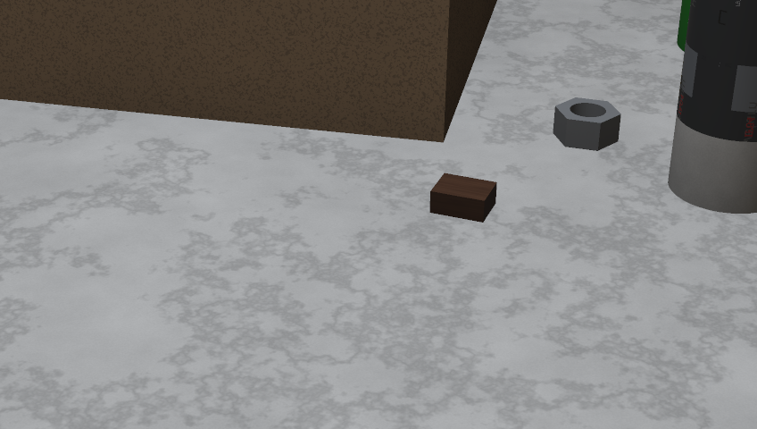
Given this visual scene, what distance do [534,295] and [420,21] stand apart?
188mm

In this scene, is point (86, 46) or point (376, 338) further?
point (86, 46)

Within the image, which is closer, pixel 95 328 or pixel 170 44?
pixel 95 328

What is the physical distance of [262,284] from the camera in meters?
0.626

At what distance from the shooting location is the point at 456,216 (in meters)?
0.687

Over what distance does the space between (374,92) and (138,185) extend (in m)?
0.141

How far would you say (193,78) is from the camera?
0.779m

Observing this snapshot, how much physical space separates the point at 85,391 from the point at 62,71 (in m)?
0.296

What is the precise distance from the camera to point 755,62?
2.159 ft

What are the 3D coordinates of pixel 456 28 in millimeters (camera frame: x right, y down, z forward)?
(44, -105, 770)

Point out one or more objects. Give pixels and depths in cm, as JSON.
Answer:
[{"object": "block", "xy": [463, 197], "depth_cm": 68.1}]

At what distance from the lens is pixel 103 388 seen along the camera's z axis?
552 mm

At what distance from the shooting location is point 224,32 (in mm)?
762

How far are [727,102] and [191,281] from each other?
27.3 cm

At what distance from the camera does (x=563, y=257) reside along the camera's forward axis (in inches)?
25.70

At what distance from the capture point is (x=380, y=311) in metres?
0.607

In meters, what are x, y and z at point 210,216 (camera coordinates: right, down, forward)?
(-0.084, 0.001, 0.684)

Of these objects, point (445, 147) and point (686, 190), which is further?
point (445, 147)
